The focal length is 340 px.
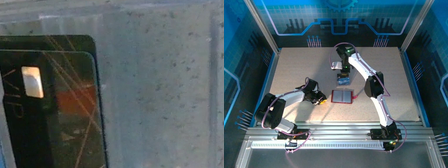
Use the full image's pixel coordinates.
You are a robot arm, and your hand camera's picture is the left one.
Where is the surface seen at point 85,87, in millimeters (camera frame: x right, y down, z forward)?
(-8, 1, 107)

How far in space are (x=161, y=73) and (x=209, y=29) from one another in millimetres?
31

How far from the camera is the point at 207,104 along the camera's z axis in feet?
0.588

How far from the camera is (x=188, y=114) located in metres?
0.179

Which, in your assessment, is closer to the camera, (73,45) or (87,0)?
(73,45)

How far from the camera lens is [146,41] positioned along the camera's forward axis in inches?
6.48

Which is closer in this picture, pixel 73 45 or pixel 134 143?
pixel 73 45

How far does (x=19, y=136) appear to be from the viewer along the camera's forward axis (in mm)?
125

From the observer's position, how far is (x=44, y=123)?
0.120 meters

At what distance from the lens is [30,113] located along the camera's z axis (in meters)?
0.121

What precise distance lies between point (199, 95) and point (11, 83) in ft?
0.321

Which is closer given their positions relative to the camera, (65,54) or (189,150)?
(65,54)

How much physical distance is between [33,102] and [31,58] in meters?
0.015

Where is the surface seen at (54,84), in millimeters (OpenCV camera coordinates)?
(-19, 0, 113)

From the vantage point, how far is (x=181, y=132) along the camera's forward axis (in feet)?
0.593

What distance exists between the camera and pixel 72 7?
0.153 meters

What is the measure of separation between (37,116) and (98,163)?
0.028 m
